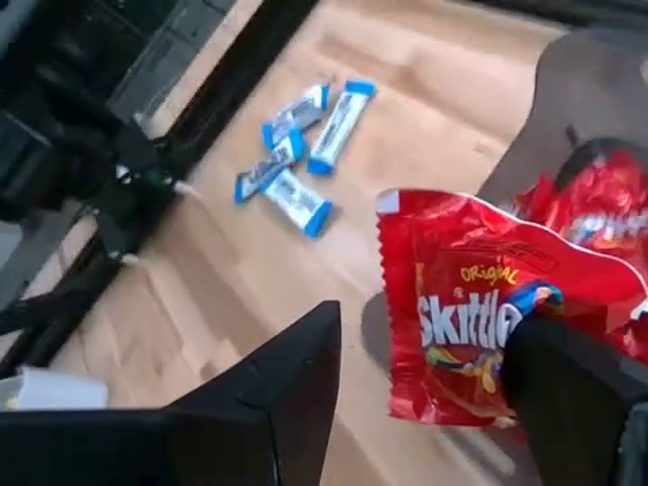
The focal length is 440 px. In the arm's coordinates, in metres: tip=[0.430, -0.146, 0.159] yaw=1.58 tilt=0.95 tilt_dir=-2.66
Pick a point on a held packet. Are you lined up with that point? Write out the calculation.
Held packet: pixel (497, 317)
Where the gripper would land if lowered straight down: (568, 392)
Gap right in the image ~ 0.016 m, ignoring height (the point only appears left of the landing spot because of the viewpoint)
Gap up in the image ~ -0.001 m
Image right, in the arm's axes = (cos(yaw), sin(yaw)) = (cos(1.58), sin(1.58)) = (-0.009, 1.000)
Image up, in the arm's axes = (-sin(yaw), cos(yaw)) = (-1.000, -0.009)
Move = gap right * image right + gap up * image up = 0.016 * (-0.009, 1.000) + (-0.001) * (-1.000, -0.009) = (0.001, 0.016) m
New position = tip + move = (0.430, -0.146) + (0.001, 0.016) = (0.431, -0.130) m
Length of the move = sqrt(0.001**2 + 0.016**2) = 0.016 m
Lined up (within 0.02 m)? 0.016 < 0.02, so yes
